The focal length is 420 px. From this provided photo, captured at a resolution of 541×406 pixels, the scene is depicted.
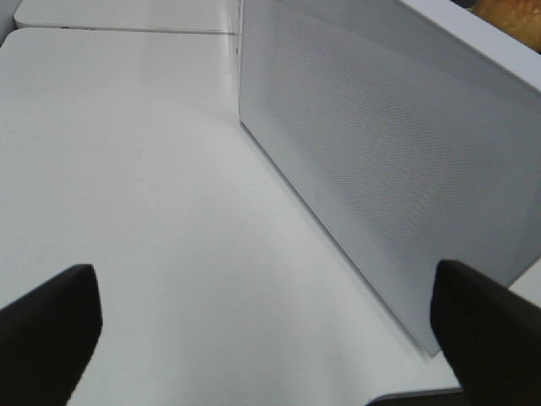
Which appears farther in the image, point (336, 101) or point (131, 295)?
point (131, 295)

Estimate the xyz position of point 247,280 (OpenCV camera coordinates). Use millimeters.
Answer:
(-21, 92, 402)

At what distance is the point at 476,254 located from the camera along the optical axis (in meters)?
0.27

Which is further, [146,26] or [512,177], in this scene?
[146,26]

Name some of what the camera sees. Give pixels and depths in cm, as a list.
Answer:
- microwave door (380,161): 32.5 cm

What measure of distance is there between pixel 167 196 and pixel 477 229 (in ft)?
1.03

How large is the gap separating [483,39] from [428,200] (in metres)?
0.11

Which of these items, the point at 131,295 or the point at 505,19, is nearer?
the point at 131,295

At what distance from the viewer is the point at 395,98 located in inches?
11.41

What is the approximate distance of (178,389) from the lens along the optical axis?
33.4 cm

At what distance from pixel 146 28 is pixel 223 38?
0.13 meters

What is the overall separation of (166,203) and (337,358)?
0.23m

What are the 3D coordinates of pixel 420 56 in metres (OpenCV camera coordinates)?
(0.093, -0.079, 0.258)

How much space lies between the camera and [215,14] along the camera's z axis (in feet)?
2.44

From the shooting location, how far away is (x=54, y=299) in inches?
3.78

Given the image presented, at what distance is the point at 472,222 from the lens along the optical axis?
0.27m

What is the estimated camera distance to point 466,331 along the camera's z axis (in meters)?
0.10

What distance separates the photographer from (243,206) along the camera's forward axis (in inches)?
18.16
